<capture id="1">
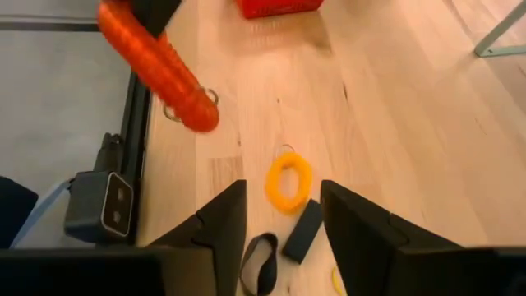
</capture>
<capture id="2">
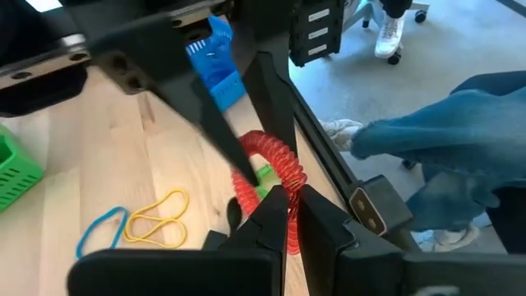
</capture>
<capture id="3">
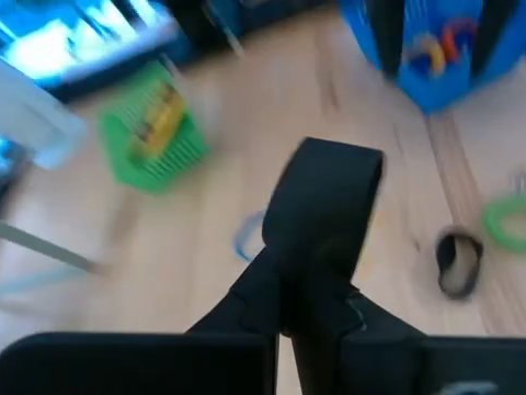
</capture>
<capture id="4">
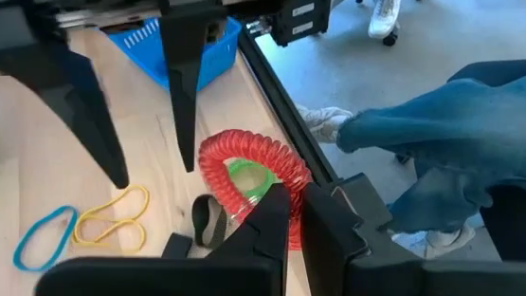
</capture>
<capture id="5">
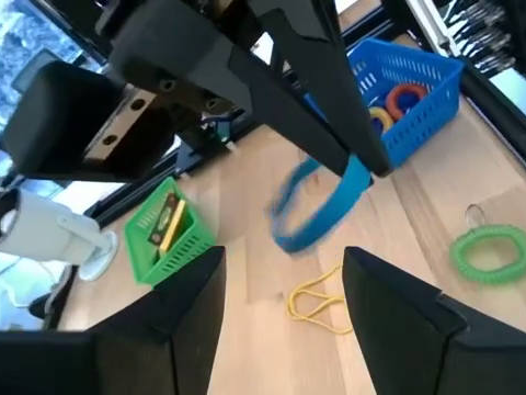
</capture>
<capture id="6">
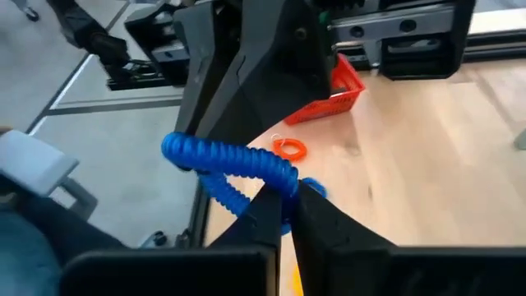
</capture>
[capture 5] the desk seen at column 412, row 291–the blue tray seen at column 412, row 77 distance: 15.1 inches
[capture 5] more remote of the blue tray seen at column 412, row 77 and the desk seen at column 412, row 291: The blue tray
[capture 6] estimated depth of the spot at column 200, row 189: 16.6 inches
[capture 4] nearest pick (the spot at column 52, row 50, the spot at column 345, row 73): The spot at column 52, row 50
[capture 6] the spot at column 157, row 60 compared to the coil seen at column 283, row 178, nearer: The coil seen at column 283, row 178
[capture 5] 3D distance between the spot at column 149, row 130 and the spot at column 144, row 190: 22.3 inches
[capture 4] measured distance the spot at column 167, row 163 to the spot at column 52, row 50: 8.4 inches
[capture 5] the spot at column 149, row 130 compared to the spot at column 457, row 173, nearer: The spot at column 149, row 130
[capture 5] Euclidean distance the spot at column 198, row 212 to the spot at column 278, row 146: 6.3 inches
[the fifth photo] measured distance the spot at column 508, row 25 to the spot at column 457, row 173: 12.2 inches
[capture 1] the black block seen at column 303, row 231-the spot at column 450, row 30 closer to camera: The black block seen at column 303, row 231
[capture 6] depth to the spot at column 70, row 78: 89.6 inches
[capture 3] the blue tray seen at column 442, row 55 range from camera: 13.4 inches
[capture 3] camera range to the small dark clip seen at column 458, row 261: 10.7 inches
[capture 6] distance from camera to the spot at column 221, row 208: 15.7 inches
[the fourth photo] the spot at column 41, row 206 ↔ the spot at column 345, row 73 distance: 51.3 inches
